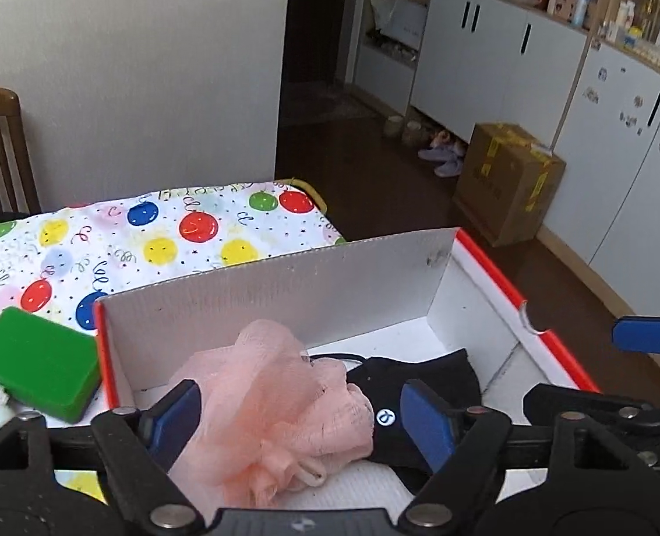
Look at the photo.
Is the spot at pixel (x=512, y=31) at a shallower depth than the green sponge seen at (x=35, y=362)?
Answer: No
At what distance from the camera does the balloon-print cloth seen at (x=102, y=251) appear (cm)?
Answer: Roughly 40.0 cm from the viewpoint.
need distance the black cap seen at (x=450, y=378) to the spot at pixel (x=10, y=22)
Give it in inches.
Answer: ~43.6 in
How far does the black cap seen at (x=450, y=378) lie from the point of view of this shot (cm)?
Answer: It's roughly 31.8 cm from the lens.
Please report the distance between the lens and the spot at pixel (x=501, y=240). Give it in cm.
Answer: I'd estimate 172.2 cm.
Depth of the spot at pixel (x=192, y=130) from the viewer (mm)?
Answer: It's 1133 mm away.
